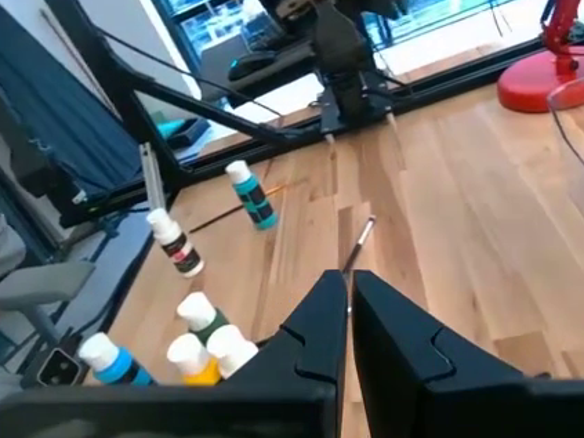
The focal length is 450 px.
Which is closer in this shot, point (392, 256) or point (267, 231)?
point (392, 256)

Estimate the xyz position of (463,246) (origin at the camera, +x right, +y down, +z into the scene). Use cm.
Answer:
(17.6, 2.8, 45.3)

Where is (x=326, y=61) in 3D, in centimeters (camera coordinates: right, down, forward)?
(5.4, -24.5, 68.9)

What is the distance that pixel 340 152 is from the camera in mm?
725

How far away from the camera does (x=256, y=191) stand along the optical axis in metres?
0.603

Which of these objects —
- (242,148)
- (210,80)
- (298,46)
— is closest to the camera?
(242,148)

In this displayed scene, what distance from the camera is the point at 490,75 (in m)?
0.696

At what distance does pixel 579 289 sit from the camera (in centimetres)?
36.1

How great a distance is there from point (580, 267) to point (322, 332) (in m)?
0.393

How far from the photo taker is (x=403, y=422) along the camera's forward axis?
0.066 metres

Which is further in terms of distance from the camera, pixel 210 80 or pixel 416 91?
pixel 210 80

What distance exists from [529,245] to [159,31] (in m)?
3.642

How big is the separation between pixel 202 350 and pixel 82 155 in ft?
10.422

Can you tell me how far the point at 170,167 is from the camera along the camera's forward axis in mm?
838

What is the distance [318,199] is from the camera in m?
0.637

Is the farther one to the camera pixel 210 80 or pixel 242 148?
pixel 210 80

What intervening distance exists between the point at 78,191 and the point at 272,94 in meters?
0.491

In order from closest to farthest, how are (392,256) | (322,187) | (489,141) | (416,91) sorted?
(392,256) < (489,141) < (322,187) < (416,91)

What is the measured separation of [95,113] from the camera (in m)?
3.463

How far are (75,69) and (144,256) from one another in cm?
336.7

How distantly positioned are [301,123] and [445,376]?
79.9cm

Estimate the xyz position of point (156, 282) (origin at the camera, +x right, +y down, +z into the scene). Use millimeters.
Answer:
(-189, 89, 636)

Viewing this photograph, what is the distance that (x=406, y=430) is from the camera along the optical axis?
0.064 metres
